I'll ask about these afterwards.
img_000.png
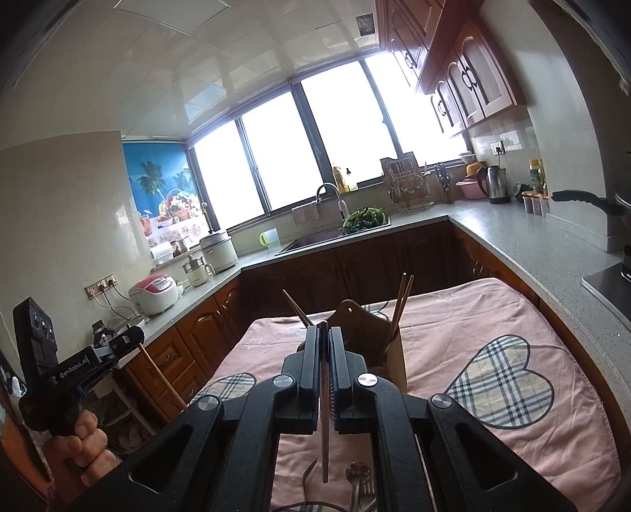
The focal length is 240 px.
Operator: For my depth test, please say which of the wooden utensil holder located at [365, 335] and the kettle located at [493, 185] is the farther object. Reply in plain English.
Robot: The kettle is deeper.
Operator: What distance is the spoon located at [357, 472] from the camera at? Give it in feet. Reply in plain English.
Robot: Somewhere near 0.8 feet.
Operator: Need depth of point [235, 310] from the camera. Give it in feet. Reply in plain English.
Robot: 5.1 feet.
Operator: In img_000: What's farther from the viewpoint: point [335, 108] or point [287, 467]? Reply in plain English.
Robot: The farther one is point [335, 108].
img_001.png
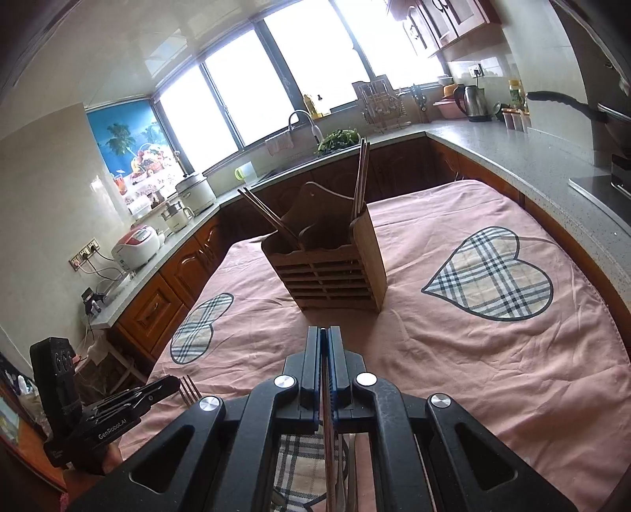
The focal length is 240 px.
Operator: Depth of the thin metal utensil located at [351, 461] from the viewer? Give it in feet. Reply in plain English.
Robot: Maybe 0.6 feet.
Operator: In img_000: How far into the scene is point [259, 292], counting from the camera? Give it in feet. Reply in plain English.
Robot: It's roughly 5.7 feet from the lens.
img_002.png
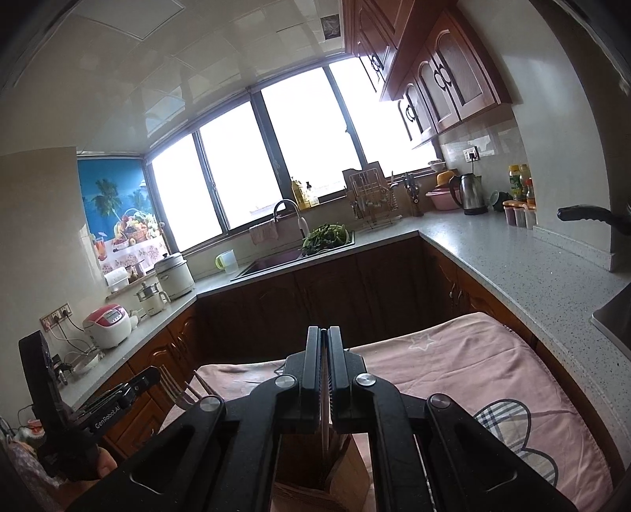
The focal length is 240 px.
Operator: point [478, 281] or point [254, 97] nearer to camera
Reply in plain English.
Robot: Point [478, 281] is closer to the camera.
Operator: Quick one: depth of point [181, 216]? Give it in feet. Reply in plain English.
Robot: Around 7.0 feet.
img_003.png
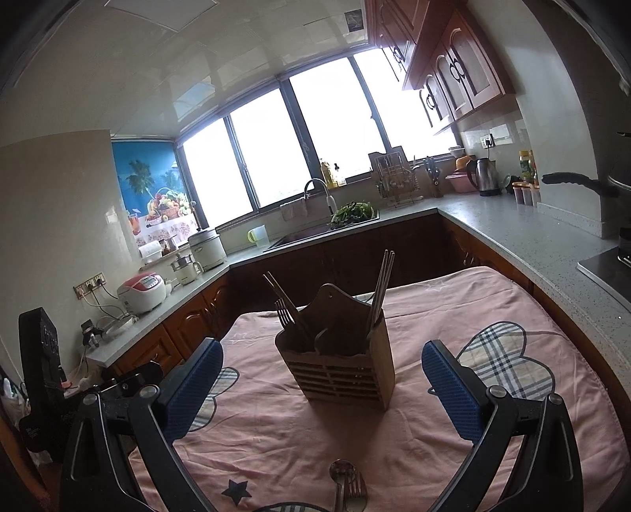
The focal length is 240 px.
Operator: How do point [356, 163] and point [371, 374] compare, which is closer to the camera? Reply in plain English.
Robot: That would be point [371, 374].
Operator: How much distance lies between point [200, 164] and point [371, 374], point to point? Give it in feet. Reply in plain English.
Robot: It comes to 8.8 feet.
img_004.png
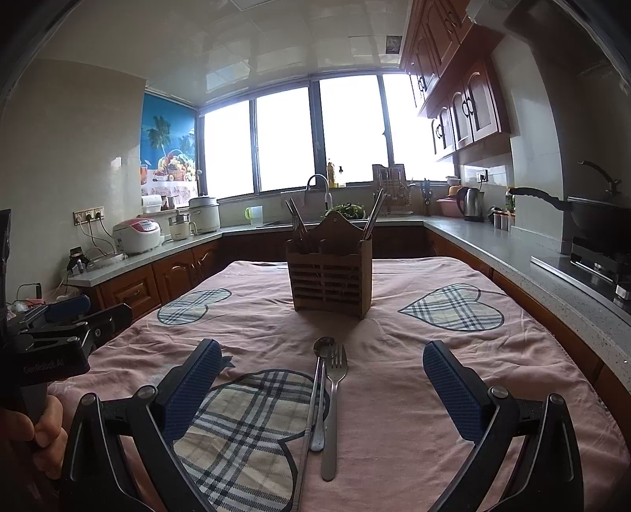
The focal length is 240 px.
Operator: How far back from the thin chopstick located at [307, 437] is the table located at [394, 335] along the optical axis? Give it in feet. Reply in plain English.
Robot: Looks like 0.5 feet.
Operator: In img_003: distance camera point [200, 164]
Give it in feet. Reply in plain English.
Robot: About 7.3 feet from the camera.
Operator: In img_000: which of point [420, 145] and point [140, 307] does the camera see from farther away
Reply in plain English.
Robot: Point [420, 145] sits farther back.
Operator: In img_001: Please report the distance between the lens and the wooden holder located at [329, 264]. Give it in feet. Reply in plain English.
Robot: The camera is 1.0 feet from the wooden holder located at [329, 264].
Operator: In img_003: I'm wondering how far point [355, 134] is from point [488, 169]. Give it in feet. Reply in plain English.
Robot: Approximately 3.9 feet.
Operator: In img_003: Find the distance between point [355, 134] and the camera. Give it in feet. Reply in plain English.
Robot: About 6.1 feet from the camera.
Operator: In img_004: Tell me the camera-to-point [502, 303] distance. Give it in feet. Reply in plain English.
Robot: I'd say 1.2 feet.
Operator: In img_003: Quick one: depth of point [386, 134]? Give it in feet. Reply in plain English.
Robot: Estimated at 5.8 feet.
